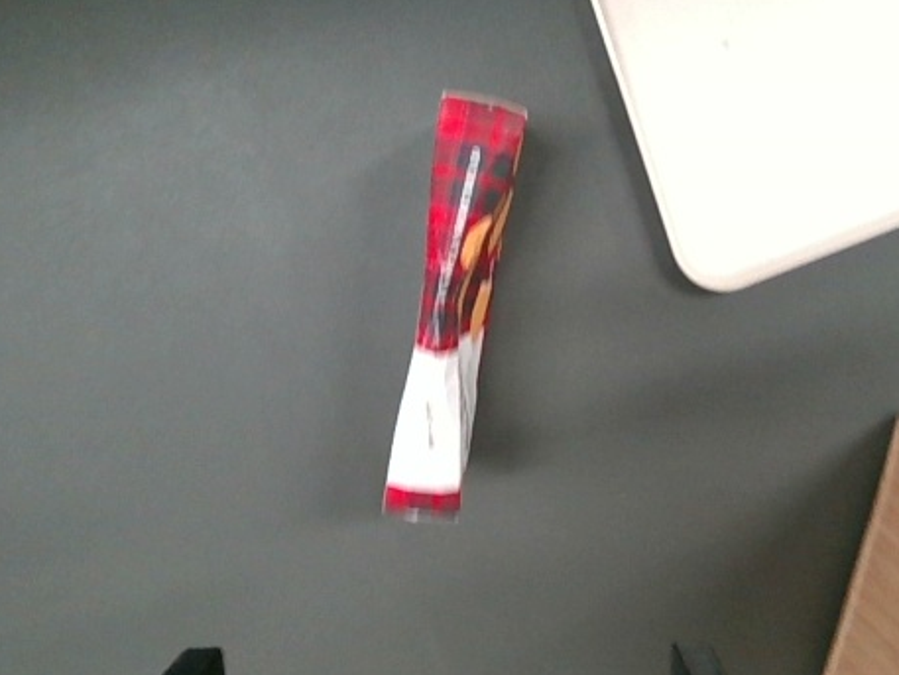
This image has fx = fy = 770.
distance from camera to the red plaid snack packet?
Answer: 34.8 cm.
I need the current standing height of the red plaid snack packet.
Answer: 11.2 cm.
